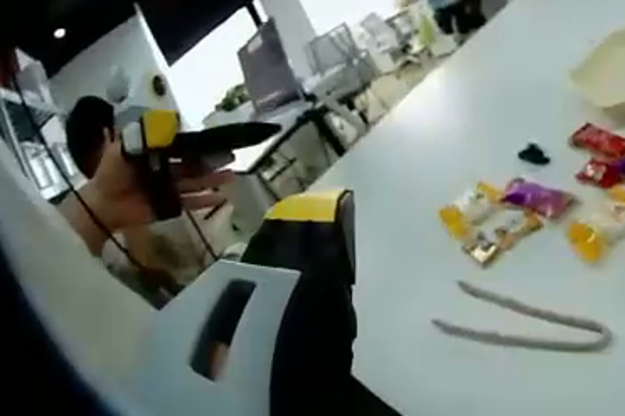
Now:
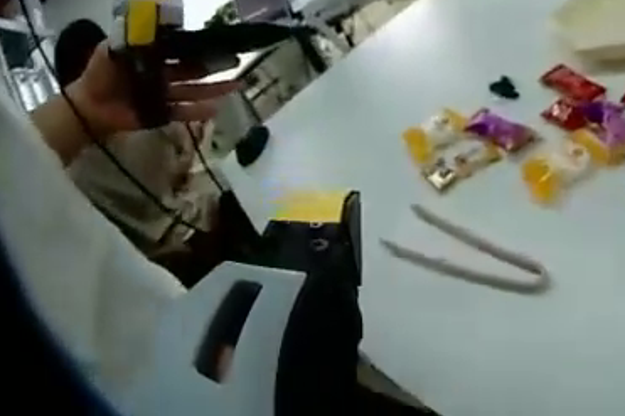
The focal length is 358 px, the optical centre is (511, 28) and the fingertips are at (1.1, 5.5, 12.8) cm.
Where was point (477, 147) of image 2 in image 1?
[516, 217]
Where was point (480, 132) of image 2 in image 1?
[517, 202]
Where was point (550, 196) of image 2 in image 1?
[598, 255]
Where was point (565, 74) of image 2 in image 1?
[593, 133]
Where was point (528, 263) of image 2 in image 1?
[586, 324]
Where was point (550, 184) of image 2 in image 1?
[597, 244]
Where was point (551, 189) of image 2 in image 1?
[599, 249]
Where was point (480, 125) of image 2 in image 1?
[517, 195]
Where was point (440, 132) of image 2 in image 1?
[476, 206]
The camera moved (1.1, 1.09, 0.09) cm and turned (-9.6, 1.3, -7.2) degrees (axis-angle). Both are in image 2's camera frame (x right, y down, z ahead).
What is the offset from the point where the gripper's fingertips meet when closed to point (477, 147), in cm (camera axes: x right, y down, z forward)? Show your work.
Same point in image 1: (516, 217)
Lens distortion: significant, but it mostly cancels in the depth
Without the rotation = (516, 217) rotated by (9.6, -1.3, 7.2) degrees = (489, 145)
Parallax in x = 489 - 477 = 12 px
Pixels from centre = 489 - 511 = -22 px
Depth = (focal length × move right - pixels from centre × move ahead) / parallax = (358 × 1.1 - (-22) × 0.09) / 12 = (393.8 - (-1.98)) / 12 = 395.78 / 12 = 33.0 cm
Right of the camera ≈ -3.3 cm
Down from the camera ≈ 11.4 cm
From the fingertips = (right, down, depth) - fingertips = (-3.3, 11.4, 33.0) - (1.1, 5.5, 12.8) = (-4.4, 5.9, 20.2) cm
Is that point where the fingertips would close? no
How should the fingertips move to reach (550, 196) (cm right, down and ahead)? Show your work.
Same point in image 1: (598, 255)
Lens distortion: too large to triangulate
Estimated depth ≈ 25.3 cm
Right of the camera ≈ 2.9 cm
Down from the camera ≈ 12.9 cm
From the fingertips = (right, down, depth) - fingertips = (2.9, 12.9, 25.3) - (1.1, 5.5, 12.8) = (1.8, 7.4, 12.5) cm
Is that point where the fingertips would close? no
